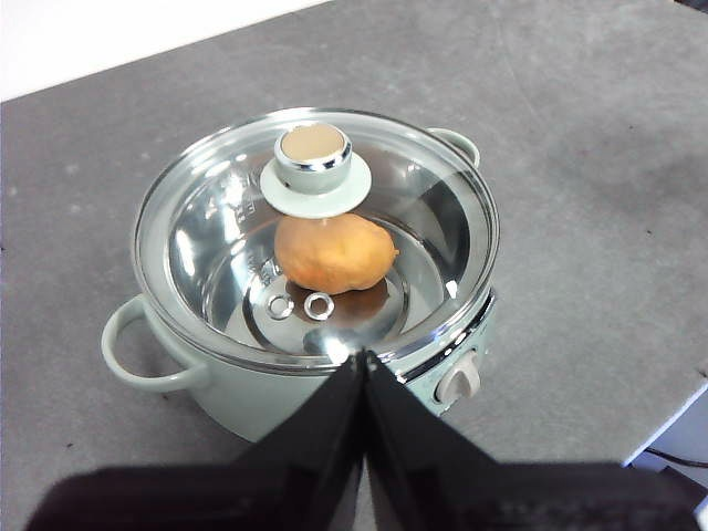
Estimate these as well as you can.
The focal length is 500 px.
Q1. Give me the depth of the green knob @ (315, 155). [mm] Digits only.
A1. 296

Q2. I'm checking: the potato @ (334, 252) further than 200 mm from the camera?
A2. Yep

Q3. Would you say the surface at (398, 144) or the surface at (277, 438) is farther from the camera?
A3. surface at (398, 144)

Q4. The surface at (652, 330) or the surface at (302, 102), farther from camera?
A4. surface at (302, 102)

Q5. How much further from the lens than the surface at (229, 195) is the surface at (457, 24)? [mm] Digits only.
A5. 422

